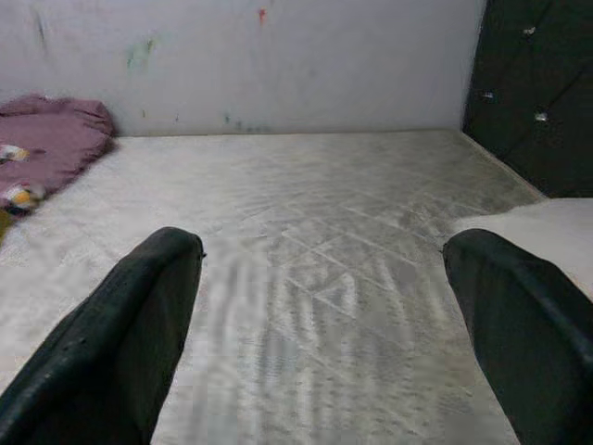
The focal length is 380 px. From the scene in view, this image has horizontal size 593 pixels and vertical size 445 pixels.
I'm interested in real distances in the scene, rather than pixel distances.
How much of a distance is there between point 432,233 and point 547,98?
1.464 feet

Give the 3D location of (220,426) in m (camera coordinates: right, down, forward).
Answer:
(-0.087, 0.238, 0.434)

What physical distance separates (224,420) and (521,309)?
445 millimetres

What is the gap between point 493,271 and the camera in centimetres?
8.2

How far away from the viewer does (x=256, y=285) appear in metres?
0.646

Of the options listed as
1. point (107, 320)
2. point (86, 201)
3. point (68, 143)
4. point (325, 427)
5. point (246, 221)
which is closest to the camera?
point (107, 320)

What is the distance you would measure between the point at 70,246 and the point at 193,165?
0.431 meters

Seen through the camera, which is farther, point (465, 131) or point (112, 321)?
point (465, 131)

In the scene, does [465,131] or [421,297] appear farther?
[465,131]

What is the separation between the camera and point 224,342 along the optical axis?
21.25 inches

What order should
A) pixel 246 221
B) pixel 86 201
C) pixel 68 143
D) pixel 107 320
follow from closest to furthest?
1. pixel 107 320
2. pixel 246 221
3. pixel 86 201
4. pixel 68 143

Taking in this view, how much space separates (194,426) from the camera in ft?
1.426

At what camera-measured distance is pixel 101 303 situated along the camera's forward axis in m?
0.065

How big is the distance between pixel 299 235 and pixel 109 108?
3.150 feet

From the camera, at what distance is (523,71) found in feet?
3.161

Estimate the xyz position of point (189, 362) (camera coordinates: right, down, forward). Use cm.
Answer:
(-14.5, 19.4, 51.3)

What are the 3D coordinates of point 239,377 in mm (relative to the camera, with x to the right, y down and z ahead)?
(-73, 205, 489)

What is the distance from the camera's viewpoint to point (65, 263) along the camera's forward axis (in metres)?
0.714

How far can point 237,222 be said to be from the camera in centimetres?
82.4

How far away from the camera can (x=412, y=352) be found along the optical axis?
519 millimetres

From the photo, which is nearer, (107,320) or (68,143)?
(107,320)

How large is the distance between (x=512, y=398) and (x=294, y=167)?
3.338ft

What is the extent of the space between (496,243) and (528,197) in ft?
3.081
